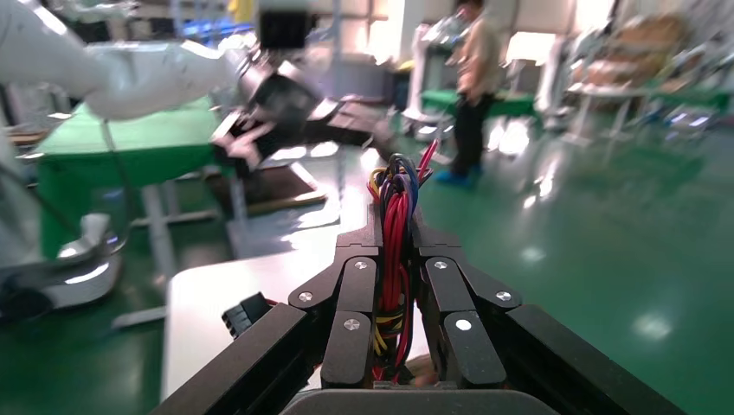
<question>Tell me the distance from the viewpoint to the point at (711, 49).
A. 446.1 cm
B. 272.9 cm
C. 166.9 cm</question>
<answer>A. 446.1 cm</answer>
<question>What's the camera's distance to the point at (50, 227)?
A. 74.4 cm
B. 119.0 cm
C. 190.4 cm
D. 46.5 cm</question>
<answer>B. 119.0 cm</answer>
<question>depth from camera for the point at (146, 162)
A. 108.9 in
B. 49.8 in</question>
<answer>B. 49.8 in</answer>
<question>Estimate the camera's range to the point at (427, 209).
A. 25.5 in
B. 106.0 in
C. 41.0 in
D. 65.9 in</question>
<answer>B. 106.0 in</answer>
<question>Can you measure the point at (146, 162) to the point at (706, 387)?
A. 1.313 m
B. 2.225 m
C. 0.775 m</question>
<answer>B. 2.225 m</answer>
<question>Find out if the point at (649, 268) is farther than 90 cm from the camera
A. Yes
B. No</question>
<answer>A. Yes</answer>
